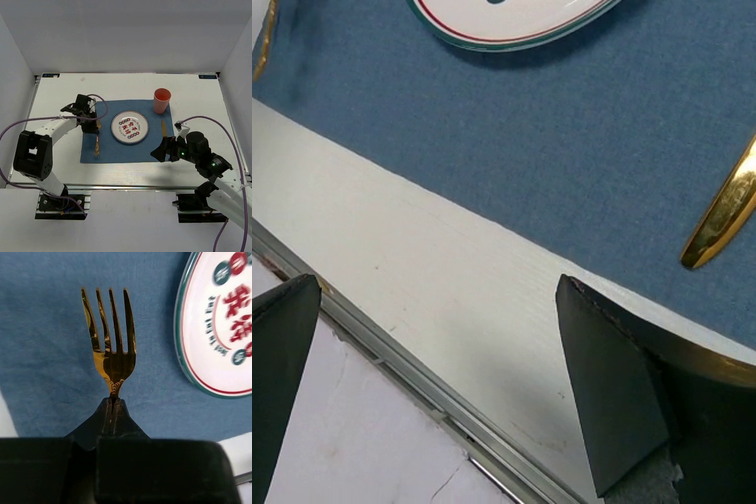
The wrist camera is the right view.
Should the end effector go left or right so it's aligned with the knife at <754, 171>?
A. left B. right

B.

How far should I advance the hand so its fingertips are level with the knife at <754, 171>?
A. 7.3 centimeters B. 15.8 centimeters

A.

